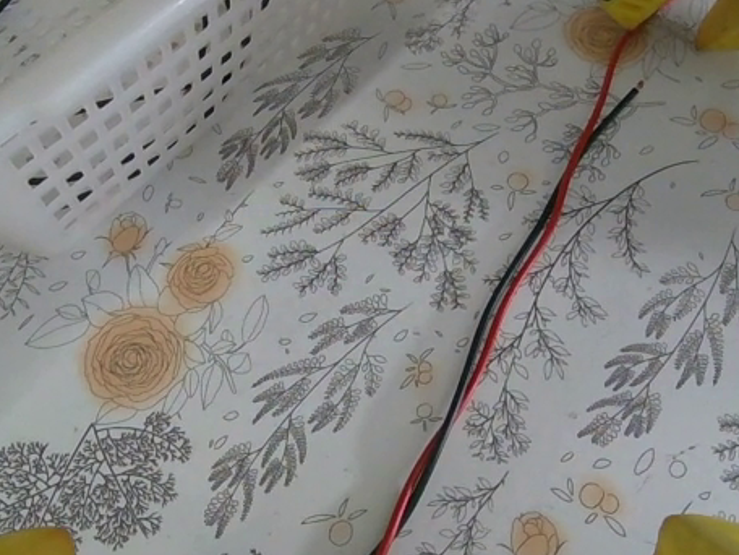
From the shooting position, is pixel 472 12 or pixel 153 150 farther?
pixel 472 12

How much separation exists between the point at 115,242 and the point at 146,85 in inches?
3.05

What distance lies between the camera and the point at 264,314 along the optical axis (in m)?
0.248

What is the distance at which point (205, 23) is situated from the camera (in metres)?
0.217

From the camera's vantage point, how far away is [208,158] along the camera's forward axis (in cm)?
28.2

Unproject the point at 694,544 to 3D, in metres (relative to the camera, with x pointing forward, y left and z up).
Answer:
(0.083, -0.043, -0.036)

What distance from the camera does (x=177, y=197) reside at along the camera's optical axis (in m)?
0.273

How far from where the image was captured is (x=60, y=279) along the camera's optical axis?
0.256 m

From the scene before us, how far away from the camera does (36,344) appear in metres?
0.243

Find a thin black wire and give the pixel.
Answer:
(486, 322)

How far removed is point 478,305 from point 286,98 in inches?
5.26

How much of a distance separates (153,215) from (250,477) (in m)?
0.121

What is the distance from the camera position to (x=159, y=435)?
0.226m

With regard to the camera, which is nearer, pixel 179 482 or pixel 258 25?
pixel 179 482

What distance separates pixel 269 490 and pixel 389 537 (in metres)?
0.045

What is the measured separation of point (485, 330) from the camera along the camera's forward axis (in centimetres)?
24.2

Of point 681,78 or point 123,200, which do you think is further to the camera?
point 681,78

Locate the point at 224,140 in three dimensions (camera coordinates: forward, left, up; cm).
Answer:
(28.7, 6.5, 6.1)
